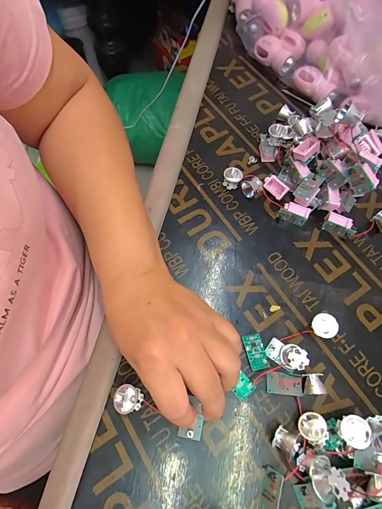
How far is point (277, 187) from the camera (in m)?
0.33
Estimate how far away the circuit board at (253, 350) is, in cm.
27.6
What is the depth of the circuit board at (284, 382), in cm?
26.5
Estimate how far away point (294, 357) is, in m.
0.26
